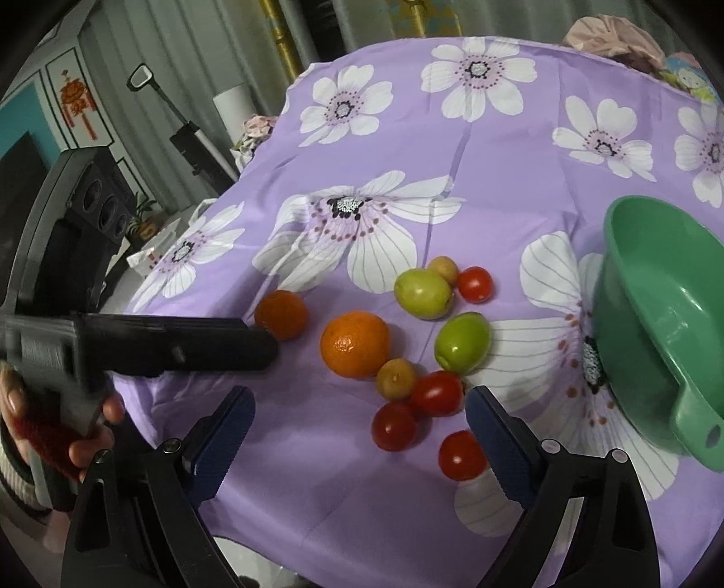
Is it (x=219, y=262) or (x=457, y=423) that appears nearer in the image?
(x=457, y=423)

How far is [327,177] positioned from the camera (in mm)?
414

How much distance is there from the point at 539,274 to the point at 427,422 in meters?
0.138

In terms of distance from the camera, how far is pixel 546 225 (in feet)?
0.646

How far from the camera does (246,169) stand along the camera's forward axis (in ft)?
1.945

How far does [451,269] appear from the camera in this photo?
8.06 inches

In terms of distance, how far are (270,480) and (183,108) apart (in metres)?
1.861

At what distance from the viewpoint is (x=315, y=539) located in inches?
4.40

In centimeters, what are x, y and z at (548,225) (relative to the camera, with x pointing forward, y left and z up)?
(19.5, -16.4, 7.4)

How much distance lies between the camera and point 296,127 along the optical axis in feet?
1.980

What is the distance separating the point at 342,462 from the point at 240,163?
0.843m

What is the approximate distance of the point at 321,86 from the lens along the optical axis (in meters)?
0.530

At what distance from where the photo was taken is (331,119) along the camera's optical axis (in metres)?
0.568

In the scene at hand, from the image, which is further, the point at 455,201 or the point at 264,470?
the point at 455,201

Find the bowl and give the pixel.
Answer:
(652,326)

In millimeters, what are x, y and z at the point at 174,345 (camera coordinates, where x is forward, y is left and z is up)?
(73, 58, -11)

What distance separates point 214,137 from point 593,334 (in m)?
1.770

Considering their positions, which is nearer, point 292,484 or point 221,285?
point 292,484
